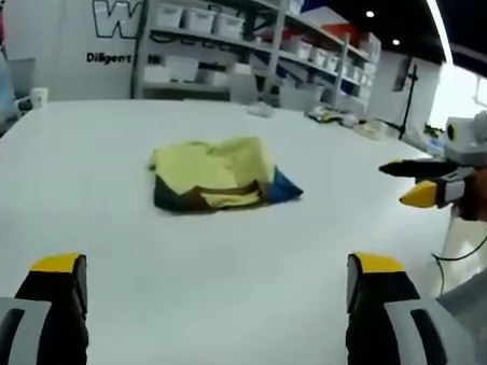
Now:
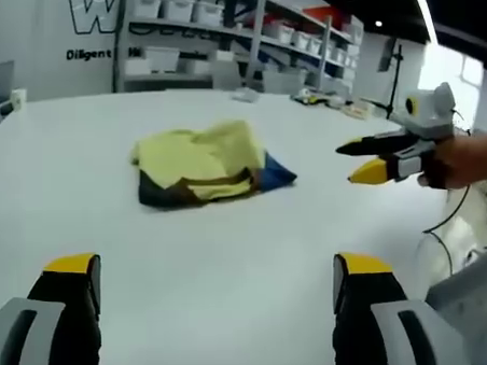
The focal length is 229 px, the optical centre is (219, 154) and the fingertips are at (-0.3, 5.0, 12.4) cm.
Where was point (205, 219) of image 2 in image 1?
[215, 225]
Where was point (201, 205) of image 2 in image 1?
[212, 212]
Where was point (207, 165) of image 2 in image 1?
[220, 175]
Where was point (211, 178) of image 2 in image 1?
[223, 187]
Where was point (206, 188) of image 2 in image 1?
[217, 197]
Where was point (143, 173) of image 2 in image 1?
[159, 179]
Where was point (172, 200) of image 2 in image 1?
[185, 206]
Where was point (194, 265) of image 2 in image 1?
[201, 265]
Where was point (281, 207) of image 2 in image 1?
[288, 219]
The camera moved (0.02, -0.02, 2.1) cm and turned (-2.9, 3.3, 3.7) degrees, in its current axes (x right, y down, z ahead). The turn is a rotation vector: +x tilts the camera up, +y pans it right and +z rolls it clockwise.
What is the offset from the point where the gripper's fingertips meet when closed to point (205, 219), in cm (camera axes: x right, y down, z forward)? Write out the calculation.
Match in image 1: (215, 225)
Lens distortion: small
Without the rotation = (215, 225) rotated by (2.9, -3.3, -3.7) degrees = (206, 213)
Parallax in y = 213 − 219 = -6 px, too small to triangulate
Estimated depth ≈ 29.5 cm
Right of the camera ≈ -1.9 cm
Down from the camera ≈ 8.6 cm
From the fingertips = (right, down, depth) − fingertips = (-1.9, 8.6, 29.5) − (-0.3, 5.0, 12.4) = (-1.6, 3.6, 17.1) cm
Between the fingers? no
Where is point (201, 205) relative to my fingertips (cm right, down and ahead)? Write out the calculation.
Match in image 1: (212, 212)
Lens distortion: small
Without the rotation = (212, 212) rotated by (2.9, -3.3, -3.7) degrees = (202, 201)
Parallax in y = 201 − 205 = -4 px, too small to triangulate
Estimated depth ≈ 32.1 cm
Right of the camera ≈ -2.6 cm
Down from the camera ≈ 7.3 cm
From the fingertips = (right, down, depth) − fingertips = (-2.6, 7.3, 32.1) − (-0.3, 5.0, 12.4) = (-2.3, 2.3, 19.7) cm
Between the fingers? no
